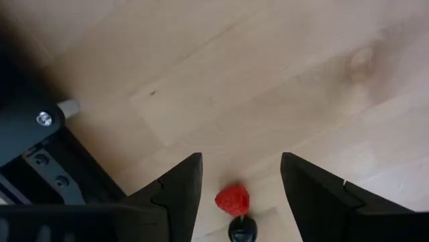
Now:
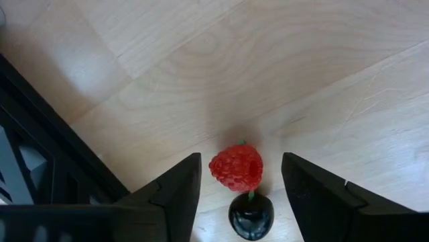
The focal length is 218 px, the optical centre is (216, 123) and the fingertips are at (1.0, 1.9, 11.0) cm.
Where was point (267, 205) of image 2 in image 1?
[252, 224]
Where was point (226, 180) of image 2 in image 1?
[227, 209]
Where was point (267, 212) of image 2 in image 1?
[253, 228]
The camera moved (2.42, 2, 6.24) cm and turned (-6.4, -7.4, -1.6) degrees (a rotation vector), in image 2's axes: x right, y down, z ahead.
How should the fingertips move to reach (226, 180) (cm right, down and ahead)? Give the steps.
Match in image 1: (227, 209)
Lens distortion: small
Corrected for the turn = (227, 209) rotated by (6.4, 7.4, 1.6) degrees = (253, 184)
Parallax in x = 253 - 226 = 27 px
Pixels from centre = 253 - 216 = 37 px
Depth = (focal length × move right - pixels from centre × move ahead) / parallax = (218 × 2.42 - 37 × 6.24) / 27 = (527.56 - 230.88) / 27 = 296.68 / 27 = 11.0 cm
Right of the camera = (x - centre x) × depth / focal length = (226 - 216) × 11.0 / 218 = 0.5 cm
Down from the camera = (y - centre y) × depth / focal length = (180 - 123) × 11.0 / 218 = 2.9 cm
Offset = (right, down, depth) - fingertips = (0.5, 2.9, 11.0) - (1.0, 1.9, 11.0) = (-0.5, 1.0, 0.0) cm
Between the fingers? yes
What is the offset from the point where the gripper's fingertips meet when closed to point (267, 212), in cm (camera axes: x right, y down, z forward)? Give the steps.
Match in image 1: (253, 228)
Lens distortion: small
Corrected for the turn = (253, 228) rotated by (6.4, 7.4, 1.6) degrees = (278, 203)
Parallax in x = 278 - 267 = 11 px
Pixels from centre = 278 - 216 = 62 px
Depth = (focal length × move right - pixels from centre × move ahead) / parallax = (218 × 2.42 - 62 × 6.24) / 11 = (527.56 - 386.88) / 11 = 140.68 / 11 = 12.8 cm
Right of the camera = (x - centre x) × depth / focal length = (267 - 216) × 12.8 / 218 = 3.0 cm
Down from the camera = (y - centre y) × depth / focal length = (212 - 123) × 12.8 / 218 = 5.2 cm
Offset = (right, down, depth) - fingertips = (3.0, 5.2, 12.8) - (1.0, 1.9, 11.0) = (2.0, 3.3, 1.8) cm
Between the fingers? no
